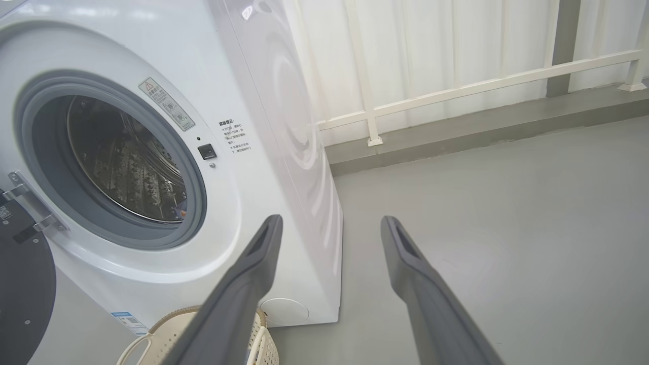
the surface at (x=468, y=229) depth estimate (inches): 29
camera range to the white railing at (x=456, y=90) (inches): 45
further back: the surface at (x=467, y=94) or the surface at (x=71, y=194): surface at (x=467, y=94)
the surface at (x=228, y=103) camera range (inches): 13
range to the surface at (x=193, y=105) (inches): 13
real distance the white railing at (x=456, y=90) to the surface at (x=467, y=94) (inches): 2
depth to the surface at (x=223, y=79) (inches): 12
true distance the surface at (x=71, y=194) to the surface at (x=223, y=79) (inches): 18
